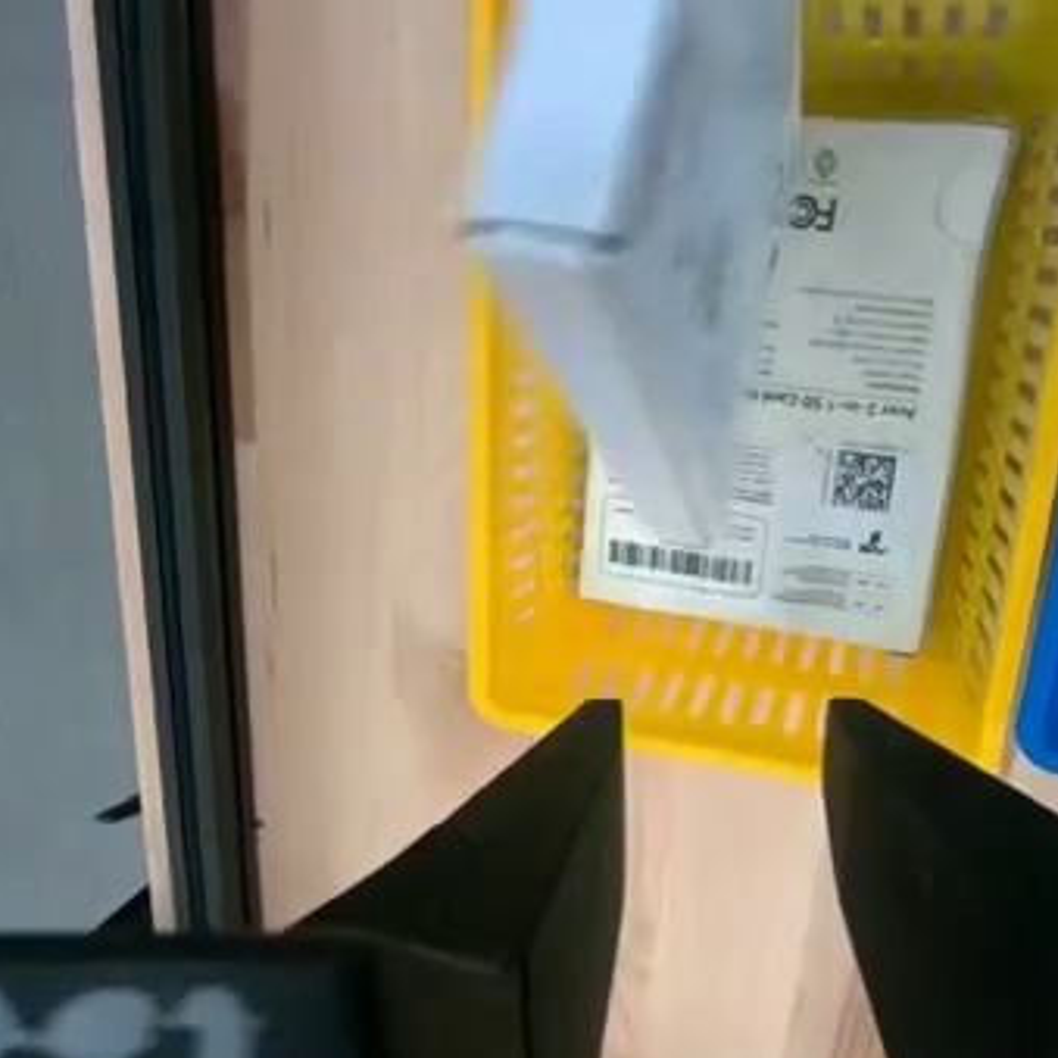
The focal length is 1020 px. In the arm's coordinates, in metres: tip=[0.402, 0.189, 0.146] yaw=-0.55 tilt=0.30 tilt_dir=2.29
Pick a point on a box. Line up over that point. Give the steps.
Box: pixel (809, 566)
Going straight down, the gripper lands at: (850, 513)
Offset right in the image ~ -0.008 m
Offset up in the image ~ -0.013 m
Image right, in the arm's axes = (cos(yaw), sin(yaw)) = (cos(-0.55), sin(-0.55)) = (0.853, -0.523)
Image up, in the arm's axes = (-sin(yaw), cos(yaw)) = (0.523, 0.853)
Move = offset right * image right + offset up * image up = -0.008 * (0.853, -0.523) + (-0.013) * (0.523, 0.853) = (-0.014, -0.007) m
New position = tip + move = (0.402, 0.189) + (-0.014, -0.007) = (0.388, 0.182) m
Distance to move = sqrt((-0.014)**2 + (-0.007)**2) = 0.016 m
Lined up to begin with (within 0.02 m)? 0.016 < 0.02, so yes
